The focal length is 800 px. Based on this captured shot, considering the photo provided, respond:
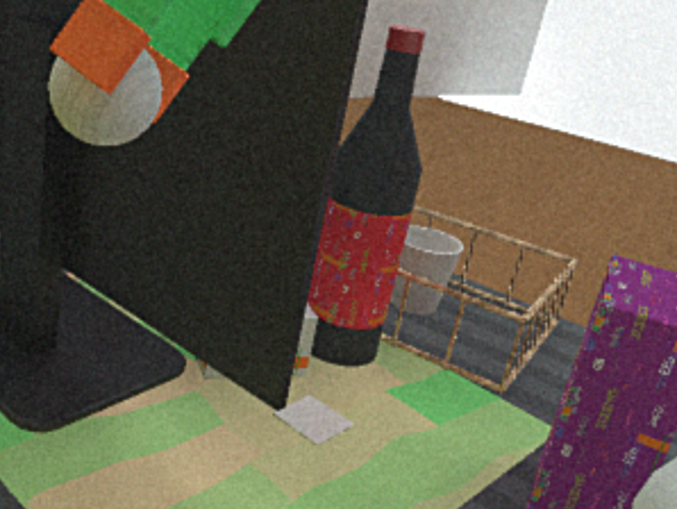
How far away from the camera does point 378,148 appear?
2.221 ft

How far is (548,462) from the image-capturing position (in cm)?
57.4

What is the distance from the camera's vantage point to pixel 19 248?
61.0cm

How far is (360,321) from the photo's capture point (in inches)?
28.83

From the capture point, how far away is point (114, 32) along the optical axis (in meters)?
0.26

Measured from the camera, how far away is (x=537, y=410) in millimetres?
756

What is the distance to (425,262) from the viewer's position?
84.6cm

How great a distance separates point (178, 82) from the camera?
1.029 feet
